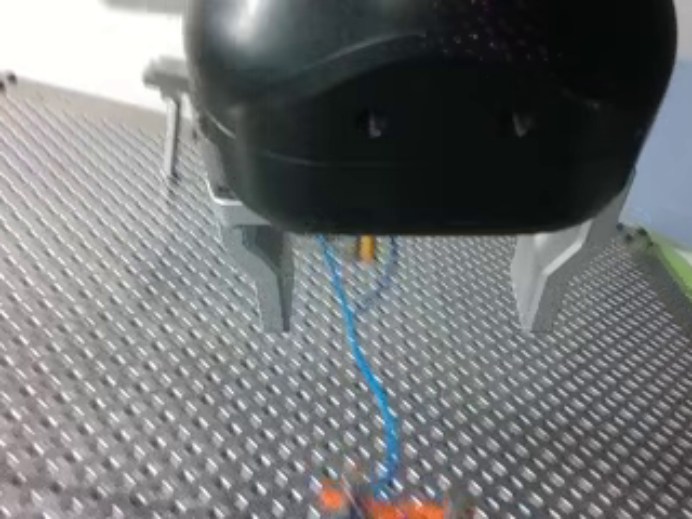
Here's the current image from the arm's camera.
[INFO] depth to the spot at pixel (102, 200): 581 millimetres.
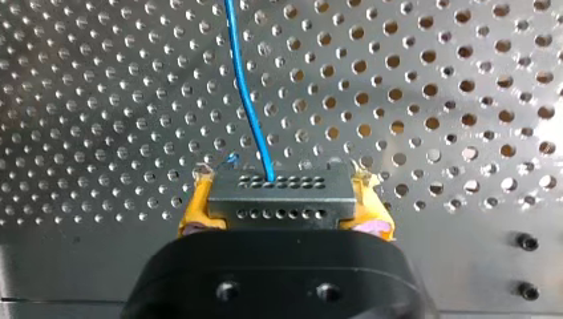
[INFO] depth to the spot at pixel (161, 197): 297 millimetres.
